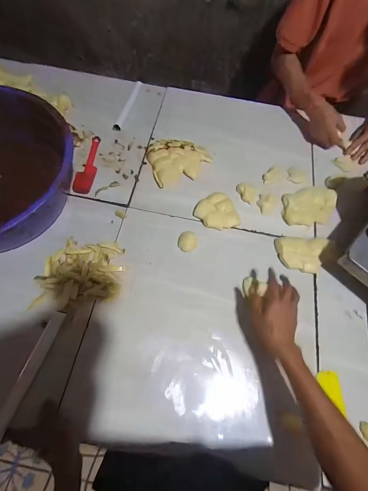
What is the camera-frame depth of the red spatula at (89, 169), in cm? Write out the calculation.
Edge pixels: (97, 136), (78, 193)
Physical size across the line of sight ≈ 17.1 cm
Apparent size = sqrt((97 - 78)^2 + (193 - 136)^2) = 60 px
Focal length ≈ 240 px
Distance = focal length * physical size / apparent size = 240 * 17.1 / 60 = 68.4 cm
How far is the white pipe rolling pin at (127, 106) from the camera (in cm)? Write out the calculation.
Edge pixels: (141, 82), (115, 130)
Physical size across the line of sight ≈ 17.6 cm
Apparent size = sqrt((141 - 115)^2 + (130 - 82)^2) = 55 px
Distance = focal length * physical size / apparent size = 240 * 17.6 / 55 = 76.8 cm
